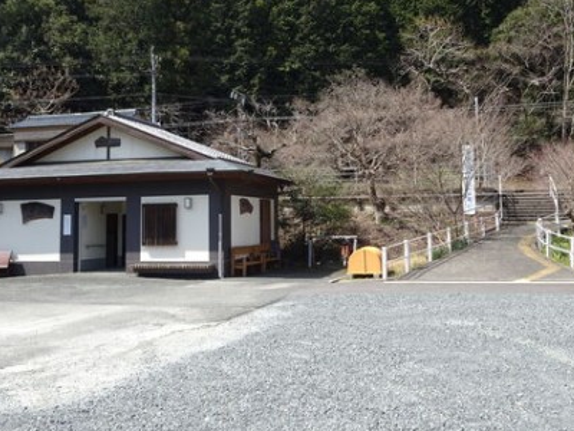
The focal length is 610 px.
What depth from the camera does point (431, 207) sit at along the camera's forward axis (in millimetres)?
20146

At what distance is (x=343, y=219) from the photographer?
20.6m

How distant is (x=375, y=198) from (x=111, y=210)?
8.94 metres

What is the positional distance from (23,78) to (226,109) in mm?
11197

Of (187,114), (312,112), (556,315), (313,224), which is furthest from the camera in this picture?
(187,114)

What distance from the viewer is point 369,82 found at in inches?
1130

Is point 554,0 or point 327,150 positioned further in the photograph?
point 554,0

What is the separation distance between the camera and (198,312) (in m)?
9.13

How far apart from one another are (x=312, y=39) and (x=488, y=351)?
32814 millimetres

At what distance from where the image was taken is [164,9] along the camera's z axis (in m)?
34.2

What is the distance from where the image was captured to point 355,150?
21.9 meters

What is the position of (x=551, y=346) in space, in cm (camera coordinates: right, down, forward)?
(262, 129, 602)

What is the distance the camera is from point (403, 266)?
13.6 meters

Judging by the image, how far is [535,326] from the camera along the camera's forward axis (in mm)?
7049

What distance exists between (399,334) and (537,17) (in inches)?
1228

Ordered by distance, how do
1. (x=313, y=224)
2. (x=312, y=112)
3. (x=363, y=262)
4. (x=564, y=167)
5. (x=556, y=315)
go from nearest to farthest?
(x=556, y=315) < (x=363, y=262) < (x=564, y=167) < (x=313, y=224) < (x=312, y=112)

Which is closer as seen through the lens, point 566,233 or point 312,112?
point 566,233

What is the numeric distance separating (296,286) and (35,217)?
26.9ft

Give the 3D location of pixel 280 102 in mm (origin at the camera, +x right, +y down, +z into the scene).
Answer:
(-376, -6689, 35773)

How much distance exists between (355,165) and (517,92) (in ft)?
55.1

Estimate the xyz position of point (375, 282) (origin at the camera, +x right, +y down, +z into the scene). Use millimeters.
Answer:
(1755, 1314, 12124)

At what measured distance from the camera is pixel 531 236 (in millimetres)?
19085

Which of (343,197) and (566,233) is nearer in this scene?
(566,233)
